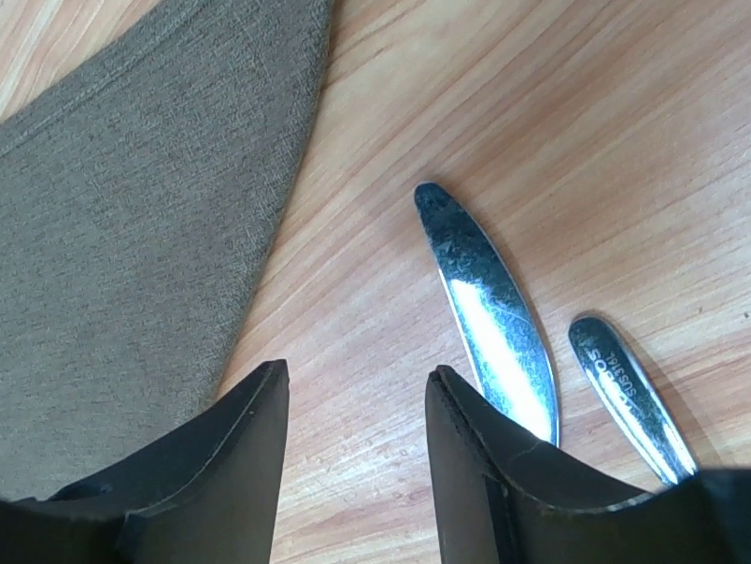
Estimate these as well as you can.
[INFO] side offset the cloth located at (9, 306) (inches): left by 6
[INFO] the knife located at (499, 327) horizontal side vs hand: right
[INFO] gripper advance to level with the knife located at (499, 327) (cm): 2
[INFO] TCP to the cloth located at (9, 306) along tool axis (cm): 9
